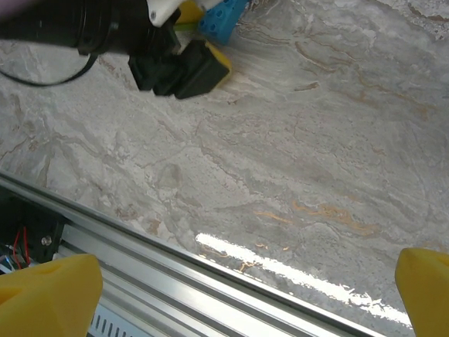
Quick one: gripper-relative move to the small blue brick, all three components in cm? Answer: left by 3.1 cm / up by 5.7 cm / forward by 27.1 cm
